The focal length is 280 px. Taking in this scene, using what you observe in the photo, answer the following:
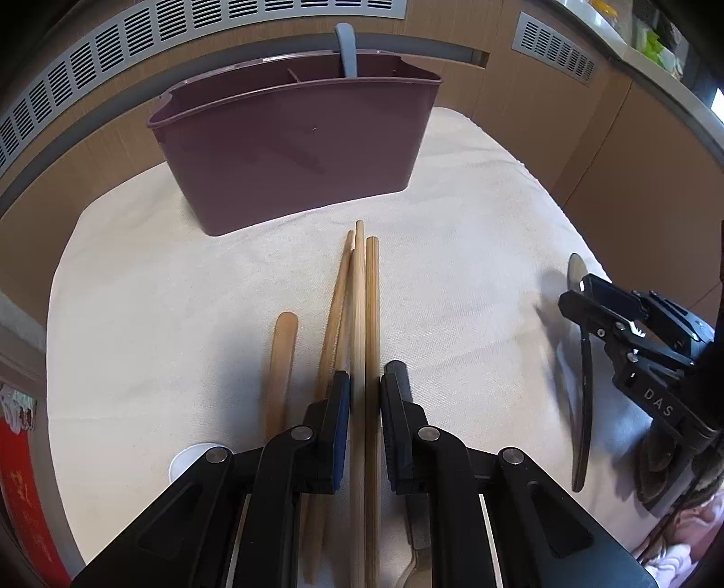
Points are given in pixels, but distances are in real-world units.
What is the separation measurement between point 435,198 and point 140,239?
0.860ft

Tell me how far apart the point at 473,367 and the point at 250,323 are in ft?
0.440

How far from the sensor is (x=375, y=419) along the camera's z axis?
12.2cm

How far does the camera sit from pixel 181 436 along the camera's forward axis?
12.1cm

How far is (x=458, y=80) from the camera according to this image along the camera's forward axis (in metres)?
0.288

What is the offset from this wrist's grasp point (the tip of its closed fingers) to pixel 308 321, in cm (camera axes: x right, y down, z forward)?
(-3.1, -2.6, 2.9)

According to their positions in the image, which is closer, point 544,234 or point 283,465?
point 283,465

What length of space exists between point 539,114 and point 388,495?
0.634 m

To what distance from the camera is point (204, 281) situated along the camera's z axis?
0.168 m

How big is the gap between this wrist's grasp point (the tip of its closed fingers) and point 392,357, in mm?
28

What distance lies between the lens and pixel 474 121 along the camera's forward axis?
36.5cm

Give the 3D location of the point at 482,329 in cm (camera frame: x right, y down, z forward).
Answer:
(7.5, 1.4, 16.4)

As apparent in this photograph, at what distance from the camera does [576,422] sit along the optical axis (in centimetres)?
13.4

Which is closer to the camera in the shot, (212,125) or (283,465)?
(283,465)

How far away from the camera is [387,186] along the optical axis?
0.209 meters

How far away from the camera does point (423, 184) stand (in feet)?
0.741

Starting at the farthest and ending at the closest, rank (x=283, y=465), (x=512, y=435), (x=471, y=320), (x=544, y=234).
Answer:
(x=544, y=234)
(x=471, y=320)
(x=512, y=435)
(x=283, y=465)

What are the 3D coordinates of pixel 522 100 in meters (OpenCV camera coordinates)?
(0.287, -0.370, 0.336)

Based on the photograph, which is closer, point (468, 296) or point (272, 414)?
point (272, 414)

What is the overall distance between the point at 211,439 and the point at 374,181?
0.207m

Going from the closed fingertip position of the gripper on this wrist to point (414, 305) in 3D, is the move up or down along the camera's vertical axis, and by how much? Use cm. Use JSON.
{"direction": "up", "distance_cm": 3.5}

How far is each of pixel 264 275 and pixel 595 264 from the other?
0.289 metres

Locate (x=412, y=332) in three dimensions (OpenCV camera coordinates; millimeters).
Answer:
(29, 15, 160)

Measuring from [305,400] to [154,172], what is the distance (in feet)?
1.025

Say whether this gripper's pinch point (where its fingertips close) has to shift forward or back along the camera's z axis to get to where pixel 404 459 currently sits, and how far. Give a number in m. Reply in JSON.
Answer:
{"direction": "back", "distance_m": 0.058}

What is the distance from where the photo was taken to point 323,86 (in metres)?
0.115

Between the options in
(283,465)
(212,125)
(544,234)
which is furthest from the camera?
(544,234)
